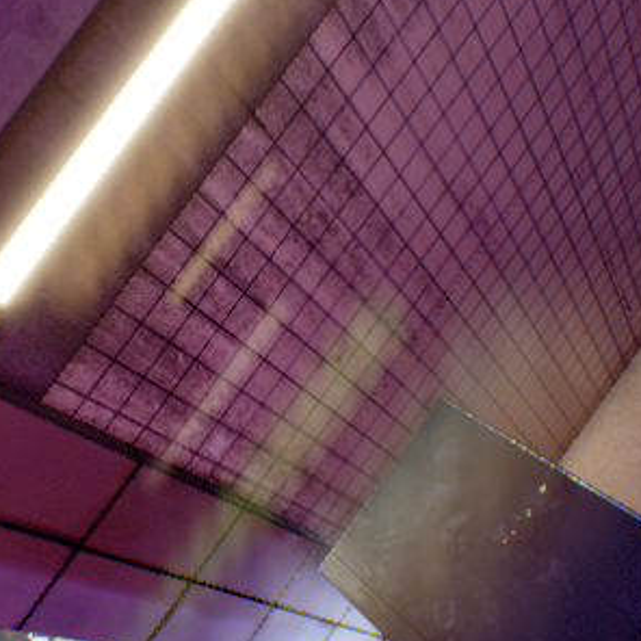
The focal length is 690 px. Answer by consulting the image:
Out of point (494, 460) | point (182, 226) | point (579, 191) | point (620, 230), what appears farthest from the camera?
point (620, 230)

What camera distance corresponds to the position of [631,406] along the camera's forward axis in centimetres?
477

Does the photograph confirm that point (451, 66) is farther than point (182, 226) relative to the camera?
Yes

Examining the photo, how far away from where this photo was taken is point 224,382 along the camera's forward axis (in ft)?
7.91

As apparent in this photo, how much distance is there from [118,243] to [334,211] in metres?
0.85

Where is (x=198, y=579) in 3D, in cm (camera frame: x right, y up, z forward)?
(-47, -97, 258)

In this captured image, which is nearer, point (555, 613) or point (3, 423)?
point (3, 423)

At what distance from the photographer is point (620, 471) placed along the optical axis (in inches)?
182

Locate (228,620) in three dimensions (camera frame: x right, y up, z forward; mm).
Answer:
(-394, -1220, 2830)

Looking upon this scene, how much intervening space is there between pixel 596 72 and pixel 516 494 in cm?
184

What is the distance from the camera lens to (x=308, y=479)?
9.85 ft

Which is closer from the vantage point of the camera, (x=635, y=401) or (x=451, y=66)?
(x=451, y=66)

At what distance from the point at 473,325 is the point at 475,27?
1.37 m

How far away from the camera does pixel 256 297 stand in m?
2.35

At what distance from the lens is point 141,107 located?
167 centimetres

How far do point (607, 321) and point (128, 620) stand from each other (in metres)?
3.24

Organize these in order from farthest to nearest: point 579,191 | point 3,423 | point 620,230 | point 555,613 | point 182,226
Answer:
point 620,230, point 579,191, point 555,613, point 182,226, point 3,423

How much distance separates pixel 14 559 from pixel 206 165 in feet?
4.23

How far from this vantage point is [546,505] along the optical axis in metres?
2.68

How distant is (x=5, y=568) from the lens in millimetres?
1941

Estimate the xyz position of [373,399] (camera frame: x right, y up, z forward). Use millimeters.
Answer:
(205, -339, 3083)

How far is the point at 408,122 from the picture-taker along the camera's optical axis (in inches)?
98.6

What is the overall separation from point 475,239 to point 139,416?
1.66 m
